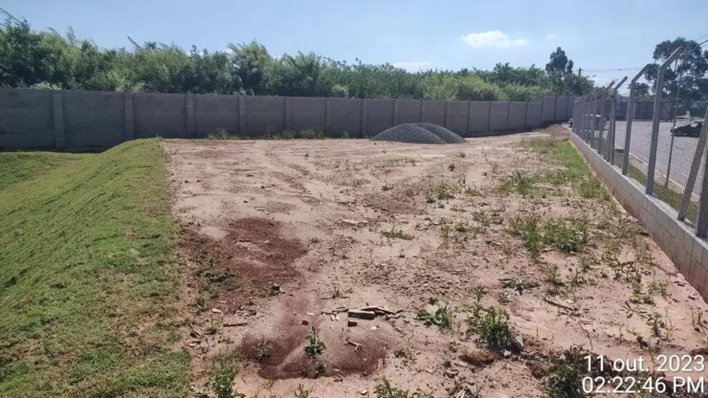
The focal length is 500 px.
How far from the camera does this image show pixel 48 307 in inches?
164

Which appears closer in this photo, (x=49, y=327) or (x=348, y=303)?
(x=49, y=327)

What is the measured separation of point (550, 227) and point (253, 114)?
61.9 feet

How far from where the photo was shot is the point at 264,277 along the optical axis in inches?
204

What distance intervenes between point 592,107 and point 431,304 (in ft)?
38.7

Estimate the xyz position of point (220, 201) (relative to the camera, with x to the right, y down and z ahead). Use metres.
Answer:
(-2.14, 0.03, 8.07)

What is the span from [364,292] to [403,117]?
23.9 meters

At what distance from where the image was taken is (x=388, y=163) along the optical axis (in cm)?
1413

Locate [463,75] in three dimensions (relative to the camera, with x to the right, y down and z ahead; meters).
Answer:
(10.98, -12.39, 50.09)

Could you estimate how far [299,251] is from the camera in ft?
19.9

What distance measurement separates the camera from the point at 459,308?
452cm

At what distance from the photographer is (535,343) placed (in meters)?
3.92

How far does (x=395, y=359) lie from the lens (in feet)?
12.2

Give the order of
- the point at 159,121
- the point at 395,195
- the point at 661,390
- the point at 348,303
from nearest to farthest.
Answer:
the point at 661,390 → the point at 348,303 → the point at 395,195 → the point at 159,121

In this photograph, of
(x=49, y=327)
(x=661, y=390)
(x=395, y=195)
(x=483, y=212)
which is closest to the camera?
(x=661, y=390)

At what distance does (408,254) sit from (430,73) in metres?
42.5

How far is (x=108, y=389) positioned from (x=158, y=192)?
18.5ft

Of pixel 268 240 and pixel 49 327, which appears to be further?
pixel 268 240

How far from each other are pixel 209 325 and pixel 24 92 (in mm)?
18825

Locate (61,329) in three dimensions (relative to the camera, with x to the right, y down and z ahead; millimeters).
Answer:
(-2226, 995, 3816)

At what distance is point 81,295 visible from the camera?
437cm

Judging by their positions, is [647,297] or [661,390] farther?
[647,297]

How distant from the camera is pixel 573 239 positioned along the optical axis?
6.39 m
